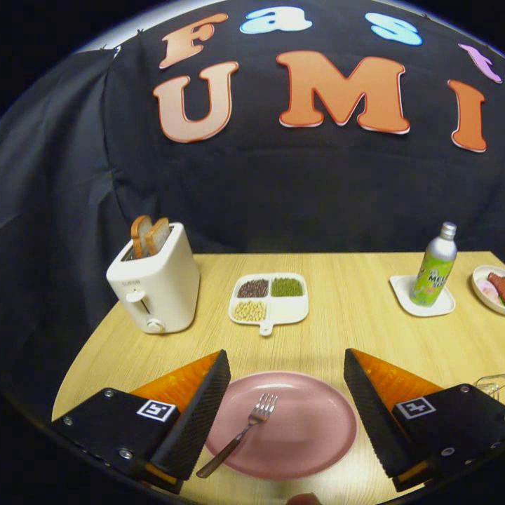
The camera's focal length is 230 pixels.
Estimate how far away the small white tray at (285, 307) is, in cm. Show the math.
Physical size: about 16.5 cm
Edge pixels: (229, 307), (307, 301)
Size in the image = sqrt((307 - 229)^2 + (307 - 301)^2) = 78 px
Depth = focal length * physical size / size in the image = 230 * 16.5 / 78 = 48.7 cm
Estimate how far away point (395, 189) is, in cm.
59.9
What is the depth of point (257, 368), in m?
0.34
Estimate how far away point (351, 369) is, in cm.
12.7
